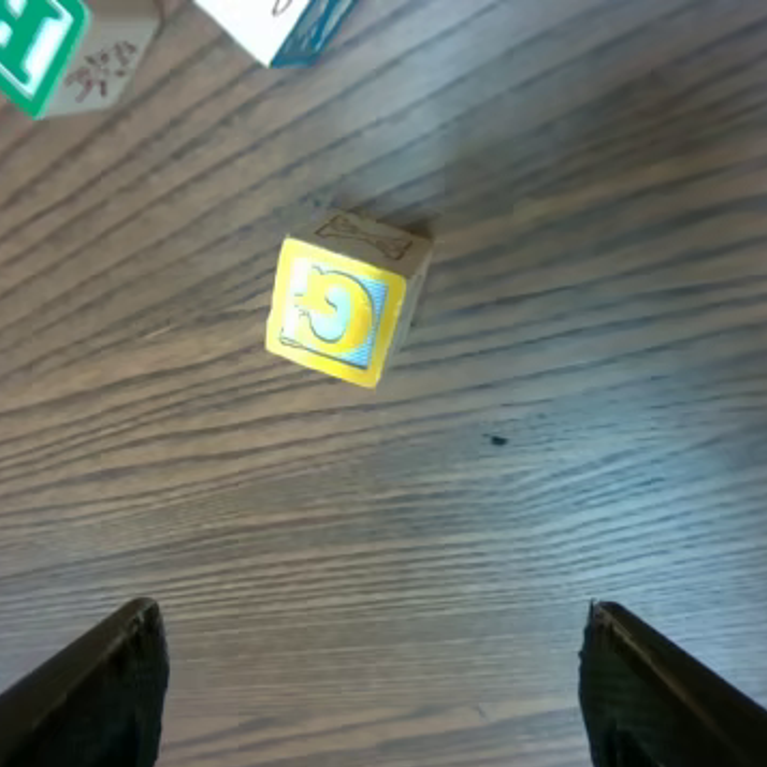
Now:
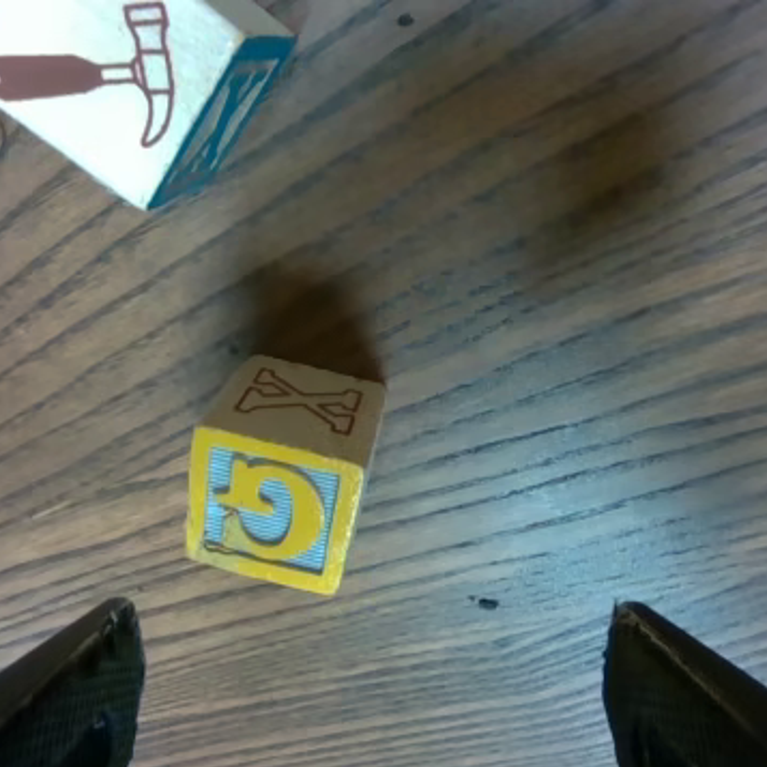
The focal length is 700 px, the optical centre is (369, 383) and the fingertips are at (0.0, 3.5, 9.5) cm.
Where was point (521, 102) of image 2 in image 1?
[560, 9]
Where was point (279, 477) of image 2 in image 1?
[342, 285]
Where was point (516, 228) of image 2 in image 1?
[545, 115]
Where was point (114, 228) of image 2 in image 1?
[236, 97]
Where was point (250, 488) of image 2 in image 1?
[320, 293]
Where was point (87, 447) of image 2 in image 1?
[193, 280]
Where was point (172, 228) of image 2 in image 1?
[280, 100]
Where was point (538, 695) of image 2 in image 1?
[533, 530]
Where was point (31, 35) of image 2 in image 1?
out of view
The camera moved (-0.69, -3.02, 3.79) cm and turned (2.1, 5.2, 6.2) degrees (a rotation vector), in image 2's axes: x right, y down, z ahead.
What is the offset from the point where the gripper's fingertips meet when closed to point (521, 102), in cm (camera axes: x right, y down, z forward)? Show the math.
Same point in image 1: (560, 9)
Lens distortion: small
Without the rotation = (560, 9) rotated by (-2.1, -5.2, -6.2) degrees = (452, 33)
Parallax in x = 452 - 521 = -69 px
Pixels from centre = 452 - 369 = 83 px
Depth = (focal length * move right - pixels from centre * move ahead) / parallax = (700 * (-0.69) - 83 * 3.79) / (-69) = (-483 - 314.57) / (-69) = -797.57 / (-69) = 11.6 cm
Right of the camera = (x - centre x) * depth / focal length = (521 - 369) * 11.6 / 700 = 2.5 cm
Down from the camera = (y - centre y) * depth / focal length = (102 - 383) * 11.6 / 700 = -4.7 cm
Offset = (right, down, depth) - fingertips = (2.5, -4.7, 11.6) - (0.0, 3.5, 9.5) = (2.5, -8.2, 2.1) cm
If I closed now, would that point be between the fingertips? no
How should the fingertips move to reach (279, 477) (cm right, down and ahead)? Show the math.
Same point in image 1: (342, 285)
Lens distortion: small
Without the rotation = (342, 285) rotated by (-2.1, -5.2, -6.2) degrees = (269, 317)
Parallax in y = 317 - 477 = -160 px
Pixels from centre = 317 - 383 = -66 px
Depth = (focal length * move down - pixels from centre * move ahead) / parallax = (700 * (-3.02) - (-66) * 3.79) / (-160) = (-2114 - (-250.14)) / (-160) = -1863.86 / (-160) = 11.6 cm
Right of the camera = (x - centre x) * depth / focal length = (279 - 369) * 11.6 / 700 = -1.5 cm
Down from the camera = (y - centre y) * depth / focal length = (477 - 383) * 11.6 / 700 = 1.6 cm
Offset = (right, down, depth) - fingertips = (-1.5, 1.6, 11.6) - (0.0, 3.5, 9.5) = (-1.5, -1.9, 2.1) cm
If I closed now, would that point be between the fingertips? no
